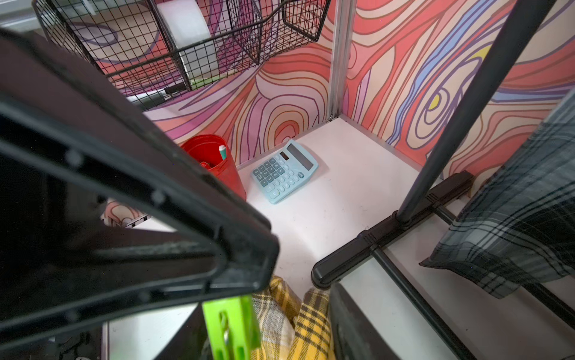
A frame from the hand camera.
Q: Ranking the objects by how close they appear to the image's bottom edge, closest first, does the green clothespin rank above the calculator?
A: yes
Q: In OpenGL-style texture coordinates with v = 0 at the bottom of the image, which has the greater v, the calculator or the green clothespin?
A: the calculator
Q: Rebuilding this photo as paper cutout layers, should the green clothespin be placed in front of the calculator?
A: yes
